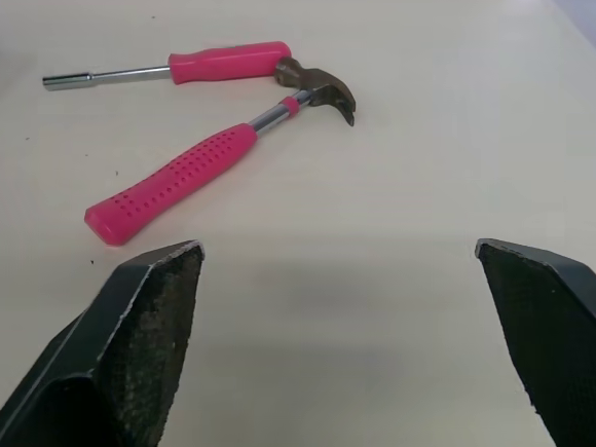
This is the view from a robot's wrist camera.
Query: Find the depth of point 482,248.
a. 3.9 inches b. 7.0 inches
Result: a. 3.9 inches
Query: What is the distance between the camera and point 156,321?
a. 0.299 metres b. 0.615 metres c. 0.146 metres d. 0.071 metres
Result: d. 0.071 metres
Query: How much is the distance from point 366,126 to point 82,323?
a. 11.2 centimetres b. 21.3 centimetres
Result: b. 21.3 centimetres
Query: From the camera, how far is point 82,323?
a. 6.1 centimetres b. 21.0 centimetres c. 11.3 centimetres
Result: a. 6.1 centimetres
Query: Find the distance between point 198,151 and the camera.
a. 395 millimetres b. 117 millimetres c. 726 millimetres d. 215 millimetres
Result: d. 215 millimetres
